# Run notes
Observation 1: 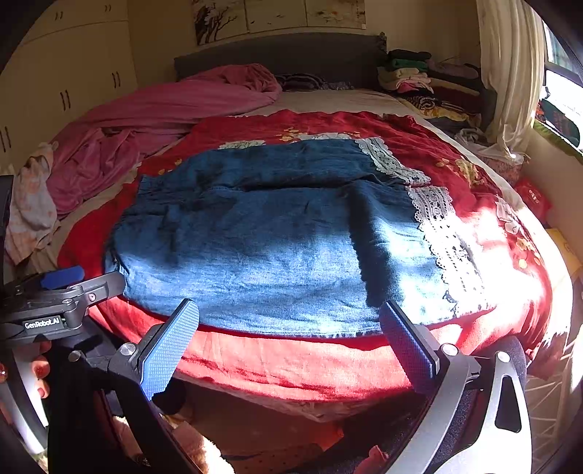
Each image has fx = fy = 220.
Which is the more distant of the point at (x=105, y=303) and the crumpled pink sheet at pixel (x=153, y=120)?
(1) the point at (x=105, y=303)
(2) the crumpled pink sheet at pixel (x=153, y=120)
2
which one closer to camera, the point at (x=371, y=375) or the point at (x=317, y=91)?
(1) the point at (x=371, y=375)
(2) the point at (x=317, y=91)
1
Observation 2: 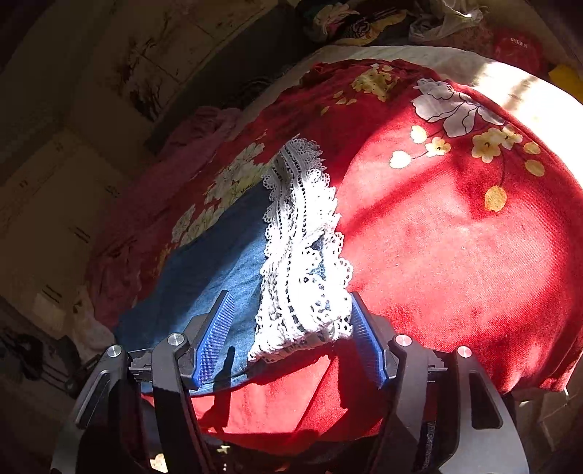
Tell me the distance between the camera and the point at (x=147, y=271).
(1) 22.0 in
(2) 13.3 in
1
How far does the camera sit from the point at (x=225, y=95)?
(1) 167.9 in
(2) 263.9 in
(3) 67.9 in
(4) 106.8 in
3
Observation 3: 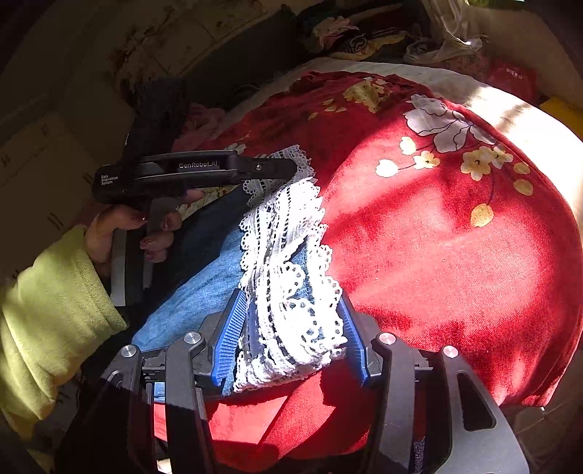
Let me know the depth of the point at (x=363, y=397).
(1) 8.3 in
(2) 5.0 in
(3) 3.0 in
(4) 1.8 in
3
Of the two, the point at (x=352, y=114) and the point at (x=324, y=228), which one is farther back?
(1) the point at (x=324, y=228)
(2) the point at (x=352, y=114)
2
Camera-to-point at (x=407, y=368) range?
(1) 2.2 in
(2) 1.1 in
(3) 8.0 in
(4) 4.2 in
1
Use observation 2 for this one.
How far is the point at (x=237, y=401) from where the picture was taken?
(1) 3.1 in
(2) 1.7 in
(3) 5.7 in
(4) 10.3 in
3
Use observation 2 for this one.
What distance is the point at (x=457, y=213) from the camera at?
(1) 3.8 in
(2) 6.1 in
1
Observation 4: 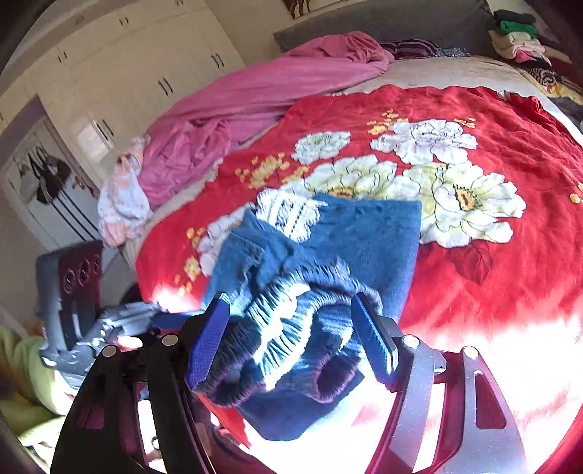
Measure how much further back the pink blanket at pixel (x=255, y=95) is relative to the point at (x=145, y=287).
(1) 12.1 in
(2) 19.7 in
1
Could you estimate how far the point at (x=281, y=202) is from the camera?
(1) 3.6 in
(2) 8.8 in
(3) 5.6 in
2
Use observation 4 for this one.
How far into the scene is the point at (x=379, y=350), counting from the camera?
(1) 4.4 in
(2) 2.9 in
2
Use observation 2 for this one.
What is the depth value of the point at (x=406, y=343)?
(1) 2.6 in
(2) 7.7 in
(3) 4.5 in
1
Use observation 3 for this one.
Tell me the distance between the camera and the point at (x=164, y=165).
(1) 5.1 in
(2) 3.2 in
1
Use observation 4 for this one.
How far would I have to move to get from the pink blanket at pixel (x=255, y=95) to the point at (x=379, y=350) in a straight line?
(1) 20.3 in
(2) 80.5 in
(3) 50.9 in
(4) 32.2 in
4
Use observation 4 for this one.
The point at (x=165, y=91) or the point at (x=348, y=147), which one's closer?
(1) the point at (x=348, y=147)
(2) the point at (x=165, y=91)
1
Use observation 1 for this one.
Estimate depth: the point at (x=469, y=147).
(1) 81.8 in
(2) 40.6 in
2
